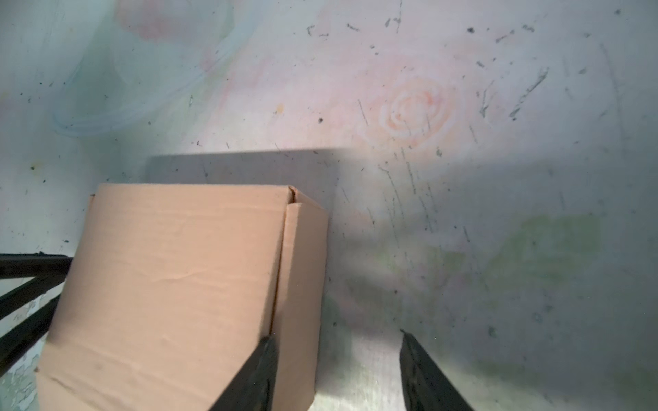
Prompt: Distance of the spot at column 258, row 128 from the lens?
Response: Approximately 16.7cm.

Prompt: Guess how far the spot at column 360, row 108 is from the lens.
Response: Around 14.6cm.

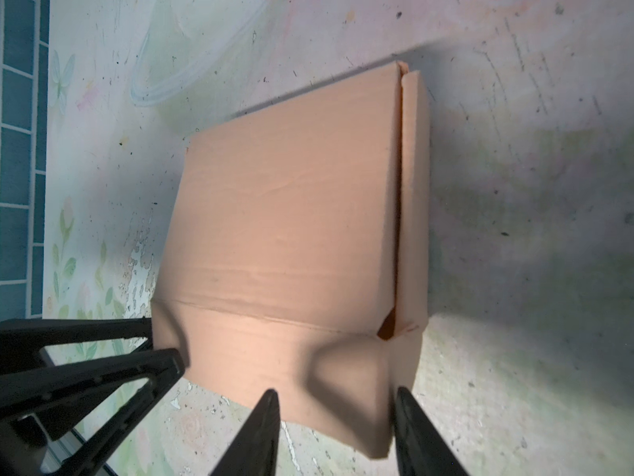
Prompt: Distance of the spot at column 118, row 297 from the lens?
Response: Approximately 33.7cm.

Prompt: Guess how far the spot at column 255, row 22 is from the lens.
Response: Around 22.0cm.

